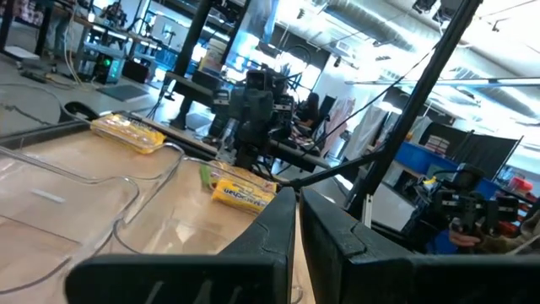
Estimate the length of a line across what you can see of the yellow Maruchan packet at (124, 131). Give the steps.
Real span ≈ 15.7 cm
Opposite edges: (96, 119), (161, 147)
Span in pixels = √((161 - 96)² + (147 - 119)²) = 71 px
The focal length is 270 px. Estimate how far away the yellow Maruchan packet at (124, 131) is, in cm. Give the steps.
Depth = focal length · real span / span in pixels = 270 · 15.7 / 71 = 59.7 cm
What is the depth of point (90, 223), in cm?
34.2
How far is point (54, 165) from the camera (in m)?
0.420
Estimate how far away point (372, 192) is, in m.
0.828
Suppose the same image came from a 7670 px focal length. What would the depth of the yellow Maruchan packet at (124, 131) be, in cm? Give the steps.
Depth = focal length · real span / span in pixels = 7670 · 15.7 / 71 = 1696.0 cm
